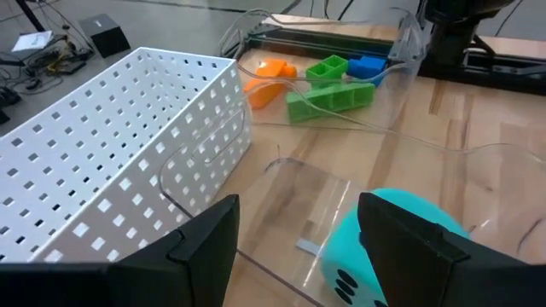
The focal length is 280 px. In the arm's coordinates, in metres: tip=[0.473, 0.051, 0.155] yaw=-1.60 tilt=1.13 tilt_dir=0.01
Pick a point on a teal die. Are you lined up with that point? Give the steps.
Teal die: at (345, 264)
Spot straight below the gripper: below the picture
Gap right in the picture ≈ 0.030 m
Gap up in the picture ≈ 0.015 m
Picture right, in the arm's axes = (cos(yaw), sin(yaw)) = (cos(-1.60), sin(-1.60)) = (-0.029, -1.000)
Picture up, in the arm's axes = (-sin(yaw), cos(yaw)) = (1.000, -0.029)
Move = gap right × picture right + gap up × picture up = 0.030 × (-0.029, -1.000) + 0.015 × (1.000, -0.029) = (0.014, -0.030) m
Goal = tip + move = (0.473, 0.051) + (0.014, -0.030) = (0.487, 0.021) m
Length of the move = √(0.014² + (-0.030)²) = 0.033 m
Lined up (within 0.02 m)? 0.033 ≥ 0.02, so no
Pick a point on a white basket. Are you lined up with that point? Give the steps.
White basket: at (86, 209)
Spot straight below the gripper: below the picture
Gap right in the picture ≈ -0.140 m
Gap up in the picture ≈ 0.038 m
Picture right, in the arm's axes = (cos(yaw), sin(yaw)) = (cos(-1.60), sin(-1.60)) = (-0.029, -1.000)
Picture up, in the arm's axes = (-sin(yaw), cos(yaw)) = (1.000, -0.029)
Move = gap right × picture right + gap up × picture up = -0.140 × (-0.029, -1.000) + 0.038 × (1.000, -0.029) = (0.042, 0.139) m
Goal = tip + move = (0.473, 0.051) + (0.042, 0.139) = (0.515, 0.190) m
Length of the move = √(0.042² + 0.139²) = 0.145 m
Lined up (within 0.02 m)? 0.145 ≥ 0.02, so no
